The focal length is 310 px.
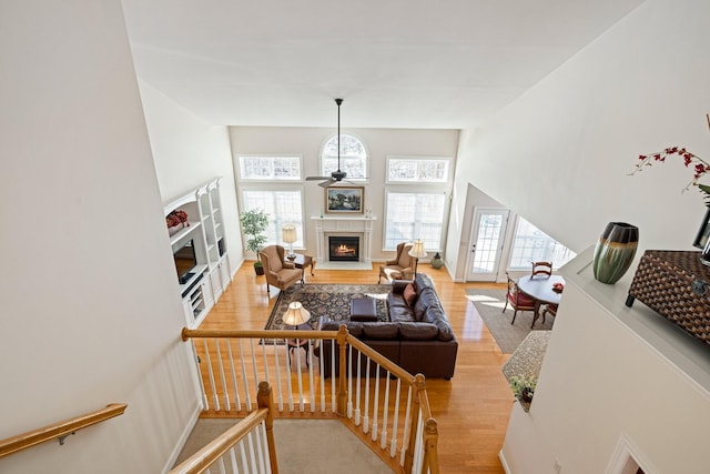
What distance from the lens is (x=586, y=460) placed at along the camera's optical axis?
204cm

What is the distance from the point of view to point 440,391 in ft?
14.5

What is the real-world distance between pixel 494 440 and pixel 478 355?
1.53 metres

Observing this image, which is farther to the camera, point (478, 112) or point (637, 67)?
point (478, 112)

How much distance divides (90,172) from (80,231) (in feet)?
1.08

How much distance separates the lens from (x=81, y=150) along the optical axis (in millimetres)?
1648

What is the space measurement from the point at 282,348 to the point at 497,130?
16.4ft

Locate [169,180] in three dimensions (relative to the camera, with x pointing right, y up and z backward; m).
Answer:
(-2.87, 0.87, -4.82)

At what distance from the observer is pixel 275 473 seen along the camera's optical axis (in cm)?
217

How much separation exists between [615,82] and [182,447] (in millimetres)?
4656

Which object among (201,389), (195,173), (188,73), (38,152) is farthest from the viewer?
(195,173)

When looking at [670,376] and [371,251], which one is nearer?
[670,376]

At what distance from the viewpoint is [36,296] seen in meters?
1.40

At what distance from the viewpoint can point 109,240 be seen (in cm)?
186

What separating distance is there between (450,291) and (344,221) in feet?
10.3

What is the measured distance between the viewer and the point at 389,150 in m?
7.74

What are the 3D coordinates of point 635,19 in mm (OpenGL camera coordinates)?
(2057, 1597, -2293)

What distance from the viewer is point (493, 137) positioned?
17.3ft

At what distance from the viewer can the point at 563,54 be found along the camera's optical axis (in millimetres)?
2992

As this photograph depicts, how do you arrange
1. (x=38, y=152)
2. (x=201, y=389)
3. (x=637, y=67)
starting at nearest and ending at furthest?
(x=38, y=152) < (x=637, y=67) < (x=201, y=389)

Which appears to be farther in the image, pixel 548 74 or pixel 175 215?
pixel 175 215

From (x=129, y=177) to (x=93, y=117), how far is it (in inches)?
16.2

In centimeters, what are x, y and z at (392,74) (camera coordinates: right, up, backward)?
(41, 180, -346)
